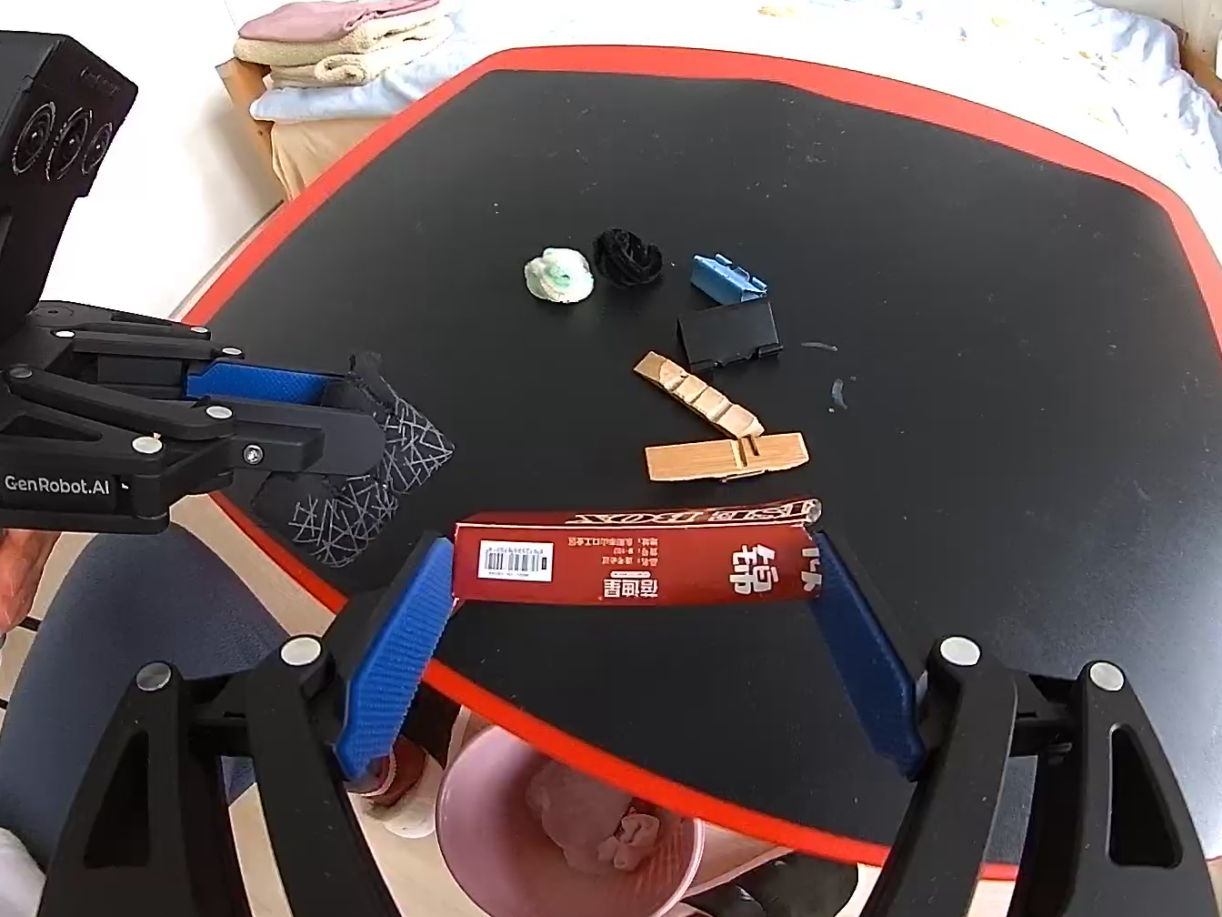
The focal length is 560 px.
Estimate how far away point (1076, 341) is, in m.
0.21
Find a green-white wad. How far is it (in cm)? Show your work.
Pixel: (559, 274)
Opposite edges: (556, 303), (560, 248)
Size in the image = √((560 - 556)² + (303 - 248)²) = 55 px
True size ≈ 2.7 cm
Depth = focal length × true size / size in the image = 560 × 2.7 / 55 = 27.5 cm
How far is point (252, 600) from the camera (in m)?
0.29
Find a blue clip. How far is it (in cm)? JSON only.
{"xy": [725, 278], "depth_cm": 24.7}
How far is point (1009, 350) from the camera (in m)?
0.22
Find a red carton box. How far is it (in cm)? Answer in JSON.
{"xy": [636, 562], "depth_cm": 11.0}
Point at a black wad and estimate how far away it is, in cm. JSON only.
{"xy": [626, 254], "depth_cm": 25.6}
